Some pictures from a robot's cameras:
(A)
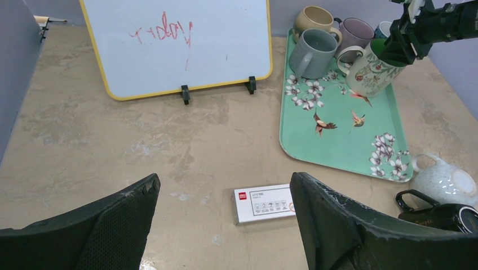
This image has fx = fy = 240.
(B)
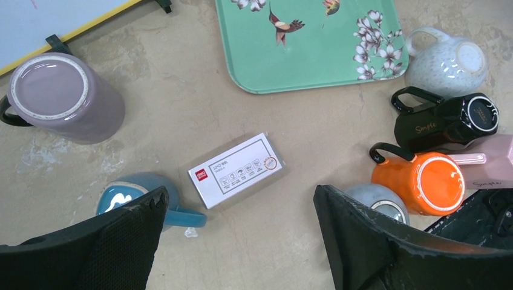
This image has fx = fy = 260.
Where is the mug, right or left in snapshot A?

right

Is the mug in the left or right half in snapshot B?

left

